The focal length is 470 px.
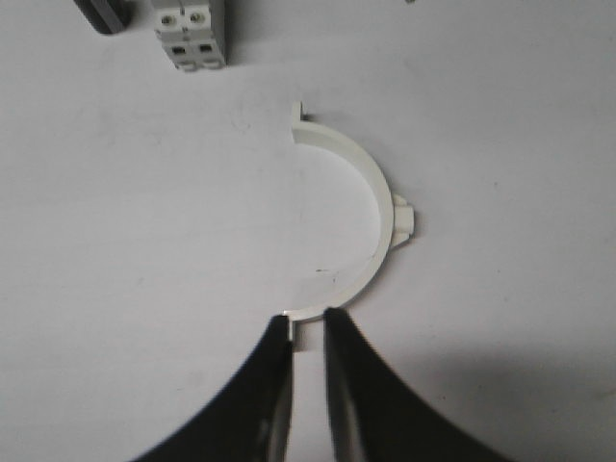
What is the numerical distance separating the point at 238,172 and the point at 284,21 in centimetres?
11.8

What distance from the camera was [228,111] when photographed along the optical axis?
1.040 ft

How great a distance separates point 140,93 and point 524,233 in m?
0.262

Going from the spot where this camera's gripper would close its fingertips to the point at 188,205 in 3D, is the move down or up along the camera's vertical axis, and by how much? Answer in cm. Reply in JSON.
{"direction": "up", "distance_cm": 4.1}

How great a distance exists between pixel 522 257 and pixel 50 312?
279 millimetres

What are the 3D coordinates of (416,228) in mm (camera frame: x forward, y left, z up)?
(285, -67, -5)

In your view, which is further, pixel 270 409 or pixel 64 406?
pixel 64 406

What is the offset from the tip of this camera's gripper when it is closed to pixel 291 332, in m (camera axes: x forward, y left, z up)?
(0.153, 0.011, -0.032)

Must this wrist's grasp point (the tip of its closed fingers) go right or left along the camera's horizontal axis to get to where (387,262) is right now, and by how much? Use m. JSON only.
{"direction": "right", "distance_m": 0.046}

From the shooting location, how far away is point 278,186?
0.980ft

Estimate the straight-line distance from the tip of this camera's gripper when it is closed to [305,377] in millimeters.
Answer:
157

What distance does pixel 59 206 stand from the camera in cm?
30.5

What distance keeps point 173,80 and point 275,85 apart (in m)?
0.071

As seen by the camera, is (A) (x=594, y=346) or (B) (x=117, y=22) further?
(B) (x=117, y=22)

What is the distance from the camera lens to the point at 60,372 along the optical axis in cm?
27.4

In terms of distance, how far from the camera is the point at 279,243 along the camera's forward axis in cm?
28.7

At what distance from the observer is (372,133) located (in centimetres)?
30.5

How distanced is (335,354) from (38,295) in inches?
9.99

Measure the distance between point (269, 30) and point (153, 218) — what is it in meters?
0.154

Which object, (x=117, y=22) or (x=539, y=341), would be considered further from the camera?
(x=117, y=22)

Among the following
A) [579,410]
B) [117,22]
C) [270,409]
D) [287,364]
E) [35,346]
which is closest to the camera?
[270,409]

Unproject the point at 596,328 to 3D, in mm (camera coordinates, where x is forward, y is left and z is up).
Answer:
(260, -159, -59)

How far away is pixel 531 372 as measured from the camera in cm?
25.6

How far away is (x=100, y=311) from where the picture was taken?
0.283 m

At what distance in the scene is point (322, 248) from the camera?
11.21 inches

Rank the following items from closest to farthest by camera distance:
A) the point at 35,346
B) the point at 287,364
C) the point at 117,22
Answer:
the point at 287,364 < the point at 35,346 < the point at 117,22

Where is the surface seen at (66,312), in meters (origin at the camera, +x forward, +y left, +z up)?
(0.284, 0.141, -0.055)
